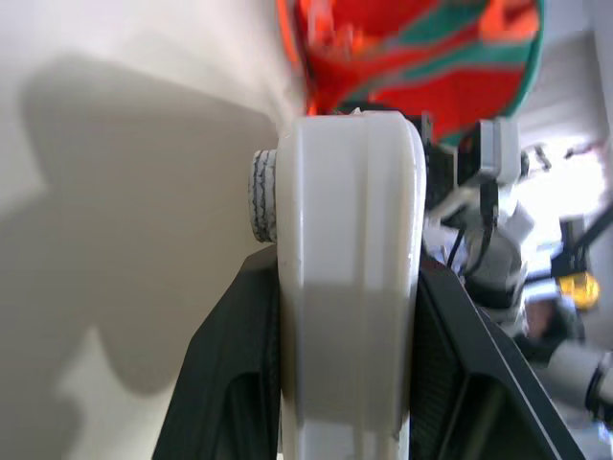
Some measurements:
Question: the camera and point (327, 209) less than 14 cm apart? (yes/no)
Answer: Yes

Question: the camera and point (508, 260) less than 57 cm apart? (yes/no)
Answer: Yes

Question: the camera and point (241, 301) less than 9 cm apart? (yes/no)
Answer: Yes

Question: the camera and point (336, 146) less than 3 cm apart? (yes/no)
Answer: No

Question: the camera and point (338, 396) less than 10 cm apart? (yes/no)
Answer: Yes

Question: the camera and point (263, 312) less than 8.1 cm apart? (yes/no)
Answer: Yes

